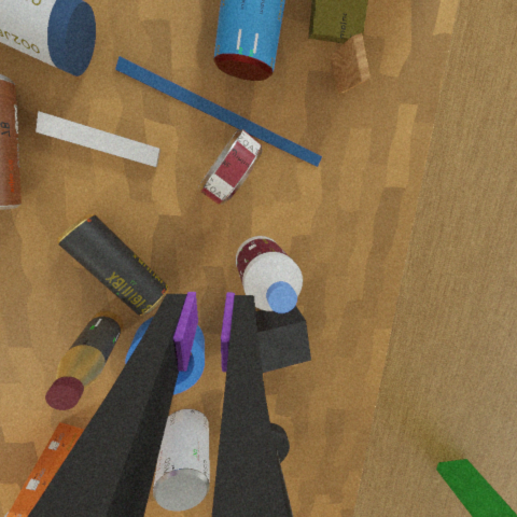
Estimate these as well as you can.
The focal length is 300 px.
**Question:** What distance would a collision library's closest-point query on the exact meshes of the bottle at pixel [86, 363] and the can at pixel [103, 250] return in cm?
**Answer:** ~4 cm

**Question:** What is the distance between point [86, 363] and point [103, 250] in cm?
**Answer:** ~13 cm

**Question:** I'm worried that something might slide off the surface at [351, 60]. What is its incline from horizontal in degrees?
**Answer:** ~89 deg

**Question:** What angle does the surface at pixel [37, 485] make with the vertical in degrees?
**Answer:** ~0 deg

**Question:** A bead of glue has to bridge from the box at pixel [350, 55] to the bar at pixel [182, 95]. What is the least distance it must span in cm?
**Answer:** ~8 cm

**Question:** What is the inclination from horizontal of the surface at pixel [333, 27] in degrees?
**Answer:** ~0 deg

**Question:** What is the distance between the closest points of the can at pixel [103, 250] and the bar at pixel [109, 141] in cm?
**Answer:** ~7 cm

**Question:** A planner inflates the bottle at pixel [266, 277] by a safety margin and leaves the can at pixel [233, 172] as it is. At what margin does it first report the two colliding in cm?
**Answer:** ~7 cm

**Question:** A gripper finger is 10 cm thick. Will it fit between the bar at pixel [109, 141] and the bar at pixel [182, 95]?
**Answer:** nope

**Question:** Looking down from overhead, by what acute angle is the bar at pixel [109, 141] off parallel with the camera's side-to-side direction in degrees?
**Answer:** ~17 deg

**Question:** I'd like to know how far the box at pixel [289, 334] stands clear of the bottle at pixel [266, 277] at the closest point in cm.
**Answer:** ~5 cm

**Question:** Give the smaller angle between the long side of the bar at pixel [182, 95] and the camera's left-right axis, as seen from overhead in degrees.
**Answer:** ~23 deg

